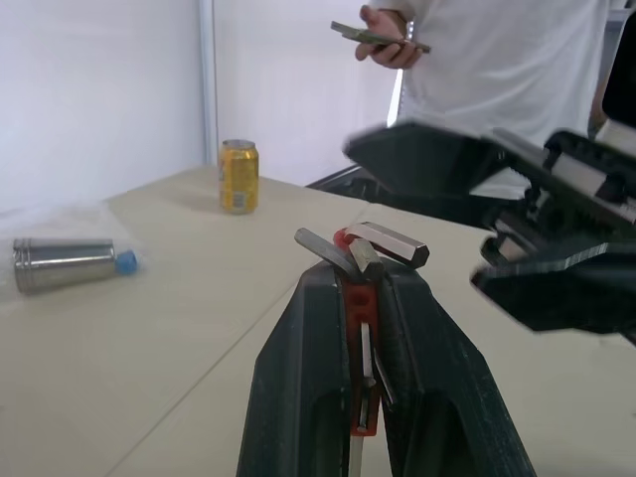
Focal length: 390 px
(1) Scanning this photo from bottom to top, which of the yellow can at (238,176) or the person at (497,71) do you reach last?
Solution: the person
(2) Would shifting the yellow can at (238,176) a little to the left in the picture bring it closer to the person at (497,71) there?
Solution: no
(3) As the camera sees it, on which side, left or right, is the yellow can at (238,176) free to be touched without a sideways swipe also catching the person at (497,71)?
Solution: left
